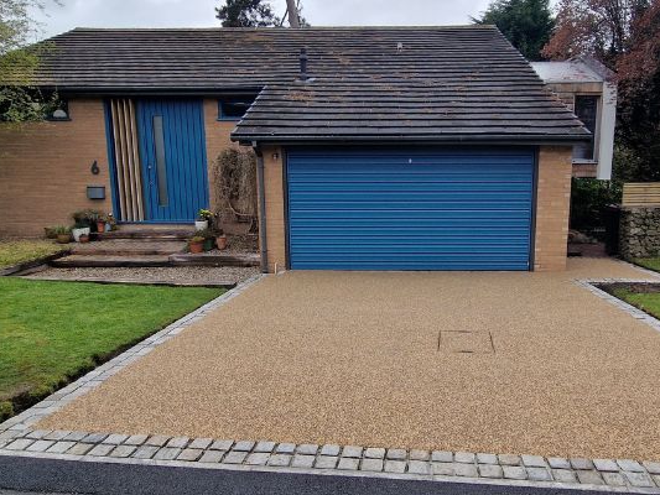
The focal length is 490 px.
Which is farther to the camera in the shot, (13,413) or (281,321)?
(281,321)

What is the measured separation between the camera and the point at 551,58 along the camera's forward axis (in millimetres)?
15720

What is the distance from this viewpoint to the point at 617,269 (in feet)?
30.8

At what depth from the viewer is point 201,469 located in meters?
2.98

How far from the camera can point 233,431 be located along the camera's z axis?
341 centimetres

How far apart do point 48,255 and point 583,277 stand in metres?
10.1

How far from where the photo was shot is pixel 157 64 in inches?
476

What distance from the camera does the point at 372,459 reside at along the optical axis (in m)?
3.05

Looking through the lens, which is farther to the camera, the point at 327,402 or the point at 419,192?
the point at 419,192

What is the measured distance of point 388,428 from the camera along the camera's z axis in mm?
3423

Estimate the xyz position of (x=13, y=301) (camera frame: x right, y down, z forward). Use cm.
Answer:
(-434, 74, 672)

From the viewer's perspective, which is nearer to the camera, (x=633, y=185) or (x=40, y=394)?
(x=40, y=394)

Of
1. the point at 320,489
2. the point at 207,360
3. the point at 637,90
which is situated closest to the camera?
the point at 320,489

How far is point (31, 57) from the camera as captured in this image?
10.6 meters

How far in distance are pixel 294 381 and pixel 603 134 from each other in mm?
12558

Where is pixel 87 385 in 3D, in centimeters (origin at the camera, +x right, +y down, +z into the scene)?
(-209, 119, 422)

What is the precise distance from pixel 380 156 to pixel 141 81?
243 inches

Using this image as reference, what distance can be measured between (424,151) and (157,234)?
625cm

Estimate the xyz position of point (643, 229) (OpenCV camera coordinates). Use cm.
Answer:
(676, -39, 1050)

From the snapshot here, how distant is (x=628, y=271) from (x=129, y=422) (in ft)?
29.6

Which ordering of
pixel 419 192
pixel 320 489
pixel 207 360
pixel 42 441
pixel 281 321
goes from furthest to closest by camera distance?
1. pixel 419 192
2. pixel 281 321
3. pixel 207 360
4. pixel 42 441
5. pixel 320 489

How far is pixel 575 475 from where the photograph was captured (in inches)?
113

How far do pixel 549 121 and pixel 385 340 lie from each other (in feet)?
19.0
